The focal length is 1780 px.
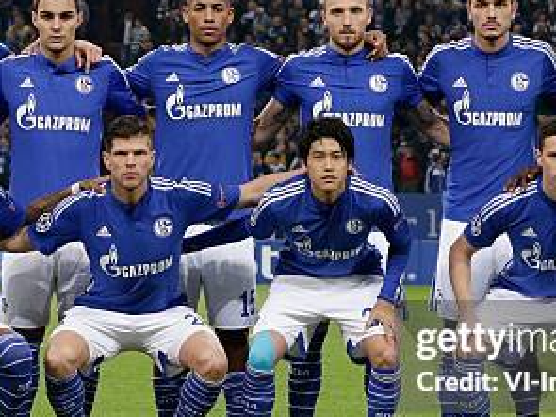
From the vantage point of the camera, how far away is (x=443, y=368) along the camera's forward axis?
8651mm

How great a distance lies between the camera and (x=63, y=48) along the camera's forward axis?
29.2 feet

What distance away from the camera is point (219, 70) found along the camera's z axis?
29.6ft

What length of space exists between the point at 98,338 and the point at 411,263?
1620cm

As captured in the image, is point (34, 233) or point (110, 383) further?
point (110, 383)

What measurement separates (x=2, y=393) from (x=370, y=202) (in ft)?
6.37

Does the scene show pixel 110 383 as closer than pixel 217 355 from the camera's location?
No

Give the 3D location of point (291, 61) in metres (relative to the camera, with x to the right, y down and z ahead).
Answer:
(0.07, -0.75, 9.09)

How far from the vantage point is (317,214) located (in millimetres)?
8405

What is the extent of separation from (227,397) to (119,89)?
1.67 metres

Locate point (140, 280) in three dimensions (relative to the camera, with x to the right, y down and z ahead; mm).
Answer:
(-654, 340, 8462)

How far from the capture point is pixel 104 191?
8437mm

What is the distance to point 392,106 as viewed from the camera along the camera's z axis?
352 inches

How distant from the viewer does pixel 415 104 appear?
9017 mm

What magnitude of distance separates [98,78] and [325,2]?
1.19 meters

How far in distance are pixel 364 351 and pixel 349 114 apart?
1.23 meters

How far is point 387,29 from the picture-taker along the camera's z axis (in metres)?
30.4

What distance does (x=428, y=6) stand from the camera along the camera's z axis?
99.2 feet

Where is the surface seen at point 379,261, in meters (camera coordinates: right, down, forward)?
(0.50, 0.26, 8.67)

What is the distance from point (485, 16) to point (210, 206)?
5.42ft
